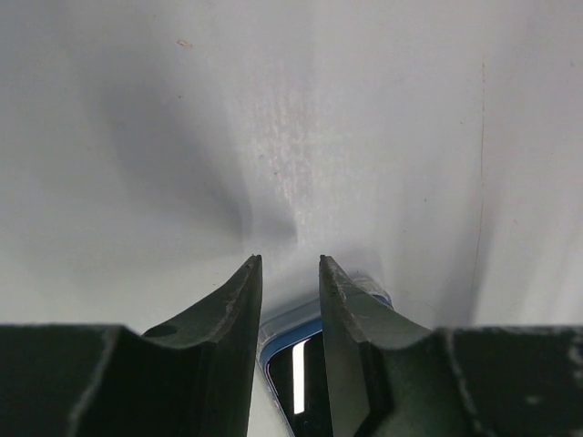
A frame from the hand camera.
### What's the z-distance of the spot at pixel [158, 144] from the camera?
About 129 millimeters.

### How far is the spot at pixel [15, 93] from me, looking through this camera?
About 110 millimeters.

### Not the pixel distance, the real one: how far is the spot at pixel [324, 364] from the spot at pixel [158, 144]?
About 128 millimeters.

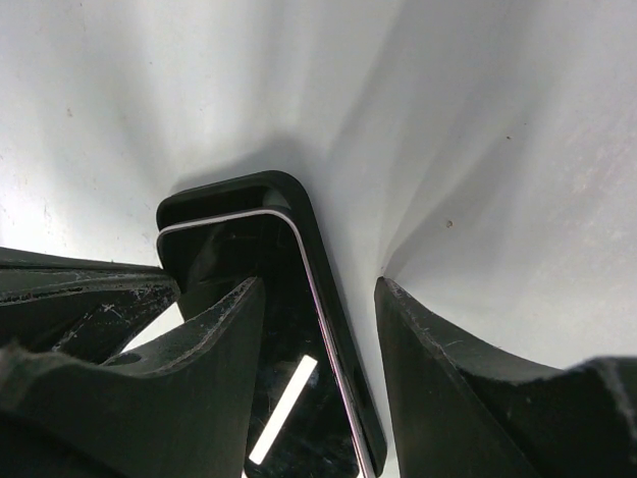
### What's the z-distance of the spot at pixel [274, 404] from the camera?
About 181 millimeters.

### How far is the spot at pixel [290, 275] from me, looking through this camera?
About 152 millimeters.

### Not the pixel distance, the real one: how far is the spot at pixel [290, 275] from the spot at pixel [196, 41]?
About 94 millimeters.

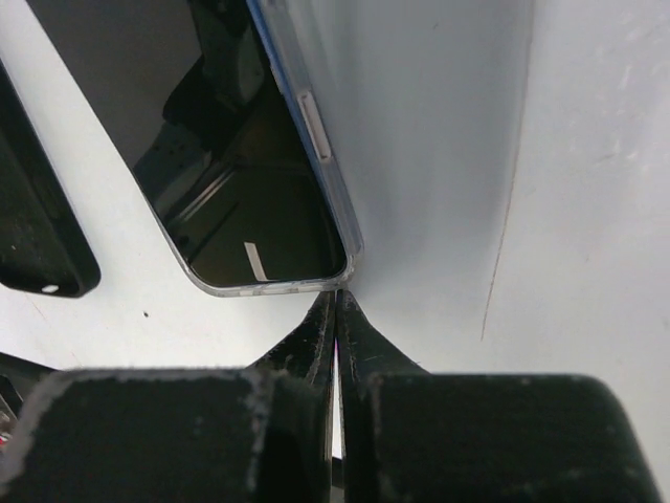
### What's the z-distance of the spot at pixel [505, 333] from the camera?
About 136 millimeters.

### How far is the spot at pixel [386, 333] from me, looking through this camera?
About 155 millimeters.

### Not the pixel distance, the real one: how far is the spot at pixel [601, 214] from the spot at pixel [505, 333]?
About 49 millimeters.

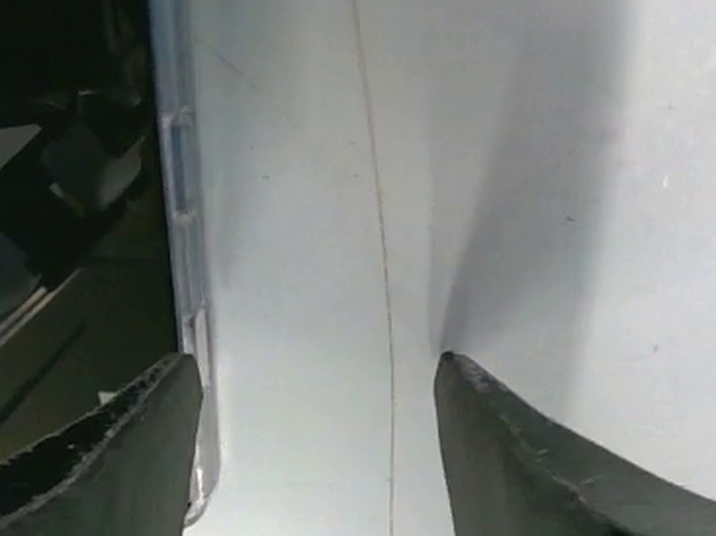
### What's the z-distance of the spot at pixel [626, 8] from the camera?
About 123 millimeters.

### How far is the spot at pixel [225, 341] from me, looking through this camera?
About 168 millimeters.

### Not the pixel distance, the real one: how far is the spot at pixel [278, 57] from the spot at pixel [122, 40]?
About 28 millimeters.

